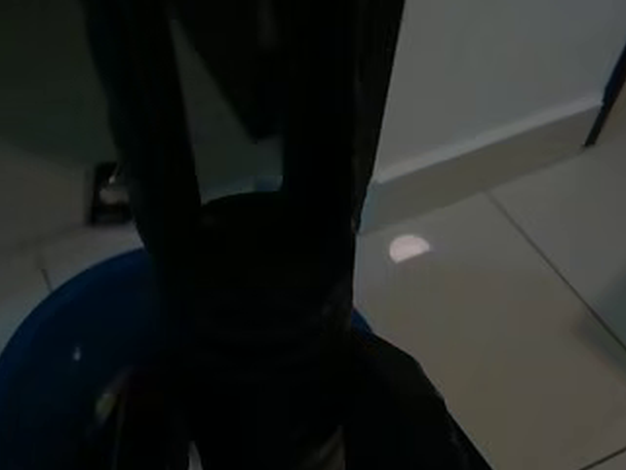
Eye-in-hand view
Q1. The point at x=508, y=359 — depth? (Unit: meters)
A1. 0.863 m

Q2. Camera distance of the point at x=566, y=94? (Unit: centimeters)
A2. 93.7 cm

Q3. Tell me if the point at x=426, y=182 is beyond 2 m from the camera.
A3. no

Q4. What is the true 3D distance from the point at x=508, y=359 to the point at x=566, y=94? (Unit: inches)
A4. 12.2 in

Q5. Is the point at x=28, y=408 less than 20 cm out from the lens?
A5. no

